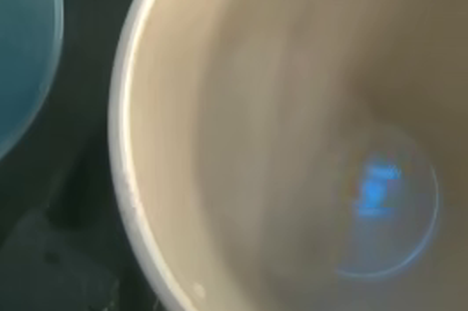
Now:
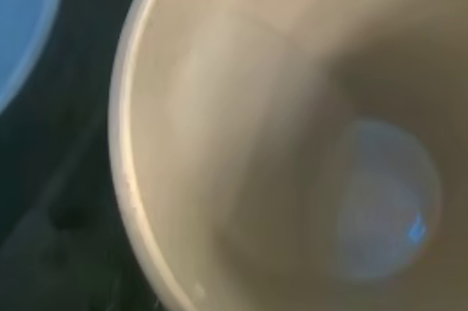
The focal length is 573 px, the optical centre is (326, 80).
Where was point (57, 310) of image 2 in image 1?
on the gripper
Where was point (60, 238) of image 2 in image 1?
on the gripper
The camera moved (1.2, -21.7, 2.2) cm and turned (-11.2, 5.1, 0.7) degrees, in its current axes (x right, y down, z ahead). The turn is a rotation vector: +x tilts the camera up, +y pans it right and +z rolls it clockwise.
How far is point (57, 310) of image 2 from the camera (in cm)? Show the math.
Match in image 1: it moves with the camera, so can't triangulate
Estimated depth ≈ 6.7 cm
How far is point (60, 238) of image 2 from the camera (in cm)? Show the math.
Match in image 1: it moves with the camera, so can't triangulate
Estimated depth ≈ 7.6 cm
